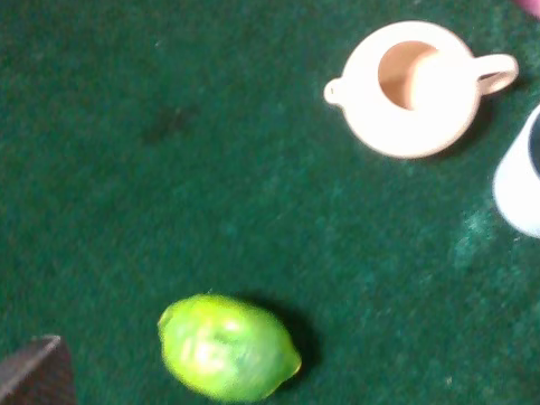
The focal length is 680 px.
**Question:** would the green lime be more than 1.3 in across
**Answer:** Yes

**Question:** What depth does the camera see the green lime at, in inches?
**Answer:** Approx. 15.6 in

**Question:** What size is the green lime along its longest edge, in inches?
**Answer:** Approx. 3.5 in

